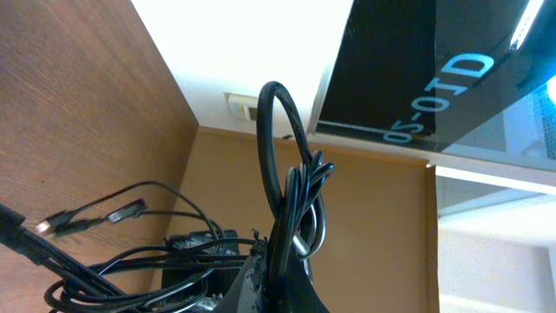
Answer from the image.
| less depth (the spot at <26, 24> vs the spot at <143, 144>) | The spot at <26, 24> |
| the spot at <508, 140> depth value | 79 cm |
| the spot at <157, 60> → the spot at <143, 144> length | 19 cm |
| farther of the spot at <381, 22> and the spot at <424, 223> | The spot at <424, 223> |
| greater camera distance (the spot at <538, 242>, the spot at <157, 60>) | The spot at <538, 242> |
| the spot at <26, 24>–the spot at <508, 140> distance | 106 cm |
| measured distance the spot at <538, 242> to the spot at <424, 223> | 137 cm |
